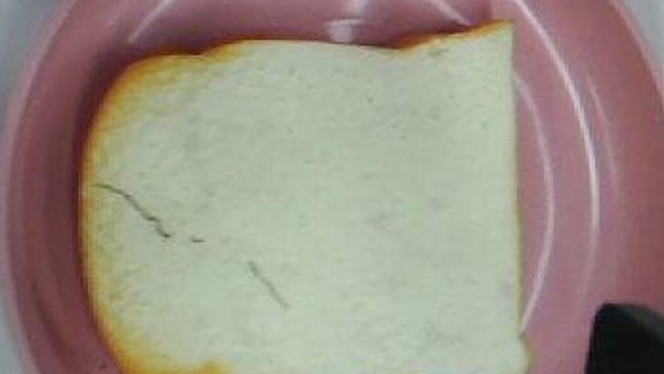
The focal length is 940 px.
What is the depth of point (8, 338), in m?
0.27
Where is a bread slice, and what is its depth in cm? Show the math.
Pixel: (302, 218)
Opposite edges: (80, 231), (516, 201)
Apparent size = sqrt((516 - 80)^2 + (231 - 201)^2) = 437 px
Real size: about 12.7 cm
Distance = focal length * real size / apparent size = 940 * 12.7 / 437 = 27.3 cm
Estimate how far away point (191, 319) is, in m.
0.26
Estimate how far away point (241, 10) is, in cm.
27.7
